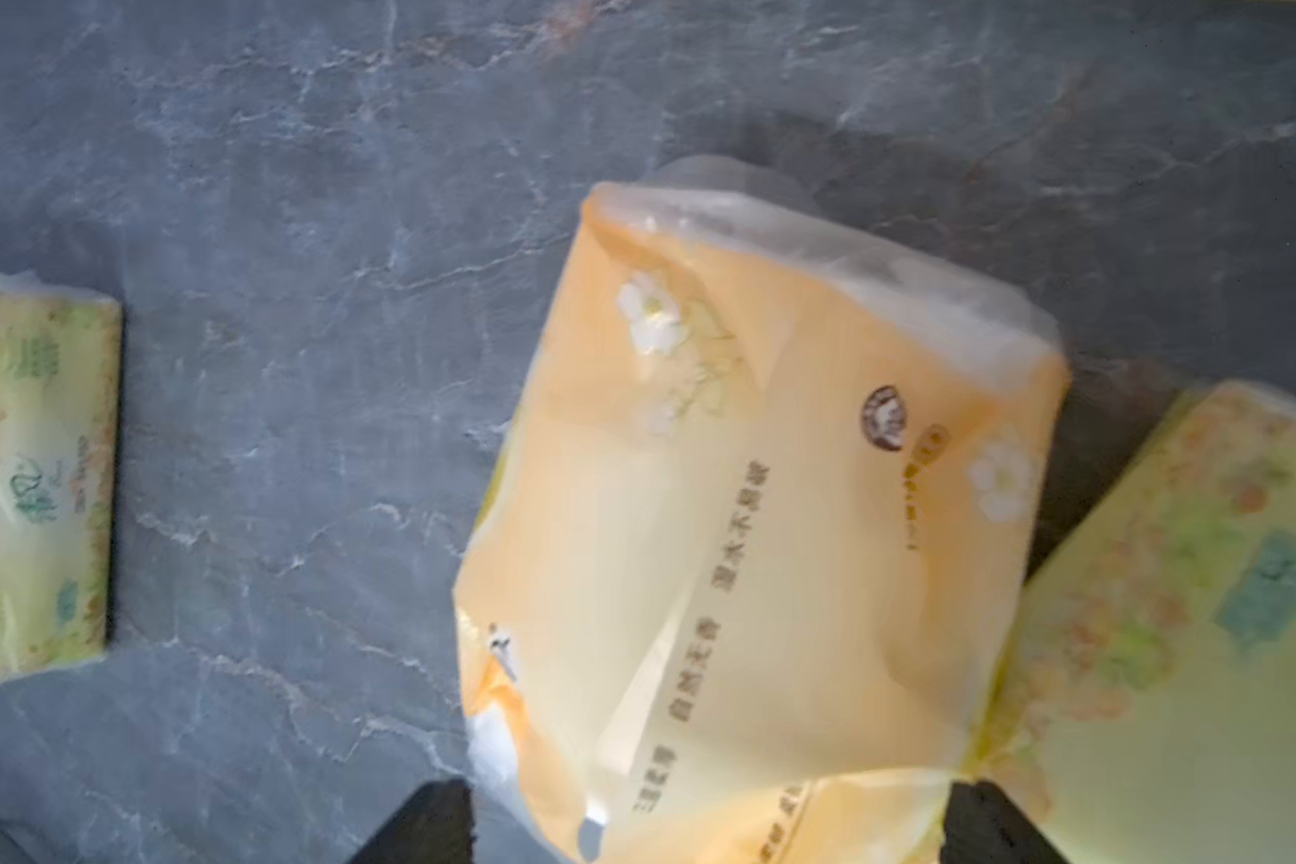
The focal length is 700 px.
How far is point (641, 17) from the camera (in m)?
0.177
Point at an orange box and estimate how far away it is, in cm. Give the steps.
Pixel: (755, 526)
Edges: (491, 484), (1004, 661)
Apparent size = √((1004 − 491)² + (661 − 484)²) = 543 px
Actual size ≈ 10.2 cm
Distance = focal length × actual size / apparent size = 700 × 10.2 / 543 = 13.1 cm
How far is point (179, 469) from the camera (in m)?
0.244
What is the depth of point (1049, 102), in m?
0.146
